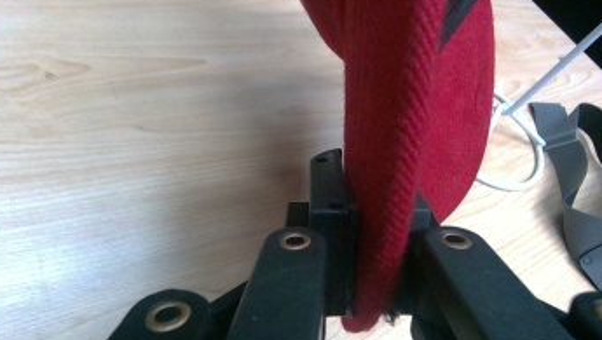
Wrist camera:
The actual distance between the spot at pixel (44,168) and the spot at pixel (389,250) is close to 18.6 cm.
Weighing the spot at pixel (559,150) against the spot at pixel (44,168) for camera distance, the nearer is the spot at pixel (44,168).
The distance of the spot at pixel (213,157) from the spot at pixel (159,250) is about 6.3 cm.
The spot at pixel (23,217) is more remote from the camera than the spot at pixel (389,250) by 9.7 cm.
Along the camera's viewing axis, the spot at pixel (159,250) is 18.8 cm out.
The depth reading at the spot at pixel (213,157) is 22.8 cm.
